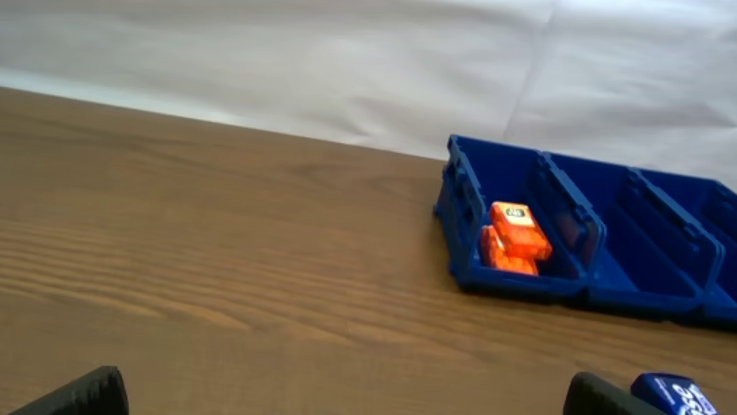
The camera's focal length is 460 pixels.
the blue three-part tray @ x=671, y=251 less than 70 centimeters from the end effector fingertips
Yes
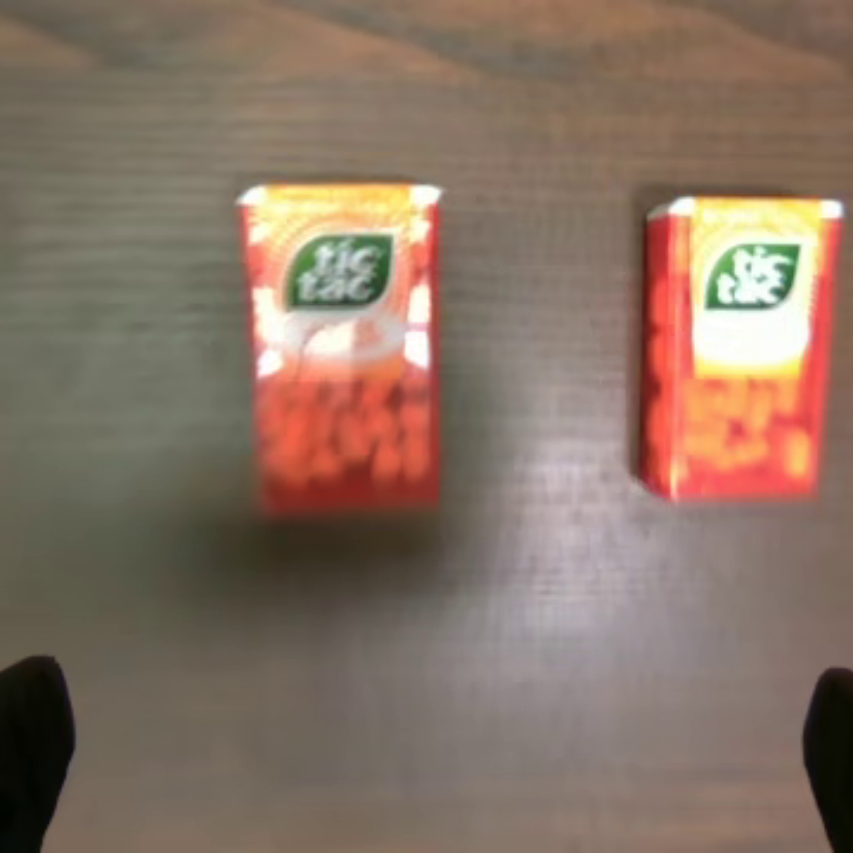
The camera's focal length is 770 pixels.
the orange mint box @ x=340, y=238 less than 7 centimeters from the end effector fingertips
No
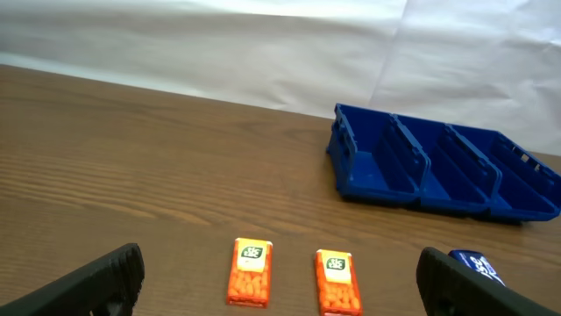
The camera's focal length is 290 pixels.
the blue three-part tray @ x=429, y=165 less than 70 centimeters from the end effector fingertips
Yes
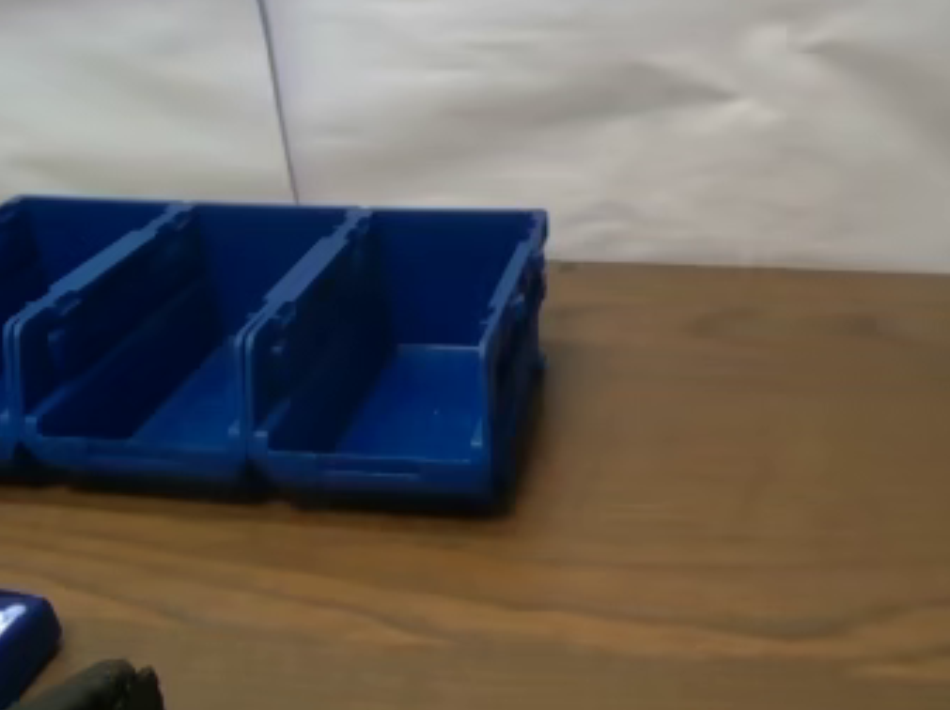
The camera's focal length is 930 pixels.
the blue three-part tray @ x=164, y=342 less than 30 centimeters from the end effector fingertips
No
